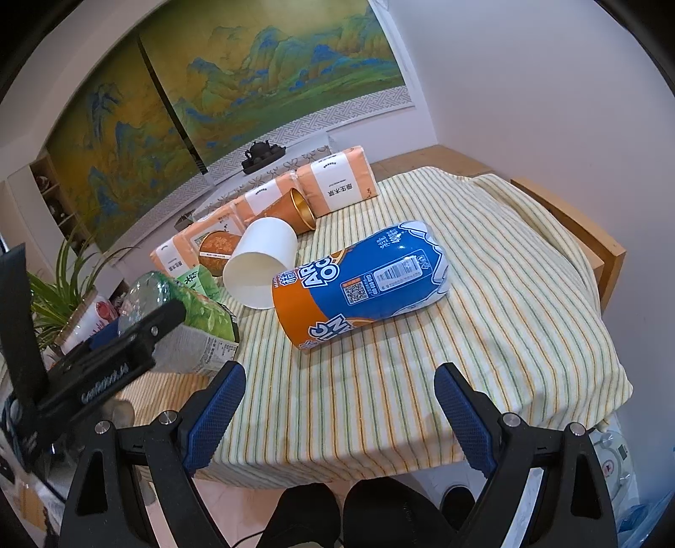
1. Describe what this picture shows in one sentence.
A black gripper with blue pads reaches over a table with a striped cloth, which holds a blue and orange package, a white cup, tissue packs and other items, with landscape artwork behind.
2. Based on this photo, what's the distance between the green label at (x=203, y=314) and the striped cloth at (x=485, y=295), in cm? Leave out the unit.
23.3
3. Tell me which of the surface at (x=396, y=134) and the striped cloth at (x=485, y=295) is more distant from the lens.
surface at (x=396, y=134)
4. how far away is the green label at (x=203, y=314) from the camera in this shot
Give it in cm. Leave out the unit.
19.9
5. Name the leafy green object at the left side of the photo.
A potted plant
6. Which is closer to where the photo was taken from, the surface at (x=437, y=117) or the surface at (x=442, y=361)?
surface at (x=442, y=361)
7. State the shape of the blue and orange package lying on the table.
It is roughly cylindrical.
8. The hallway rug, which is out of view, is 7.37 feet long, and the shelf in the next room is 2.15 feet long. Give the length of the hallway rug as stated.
7.37 feet
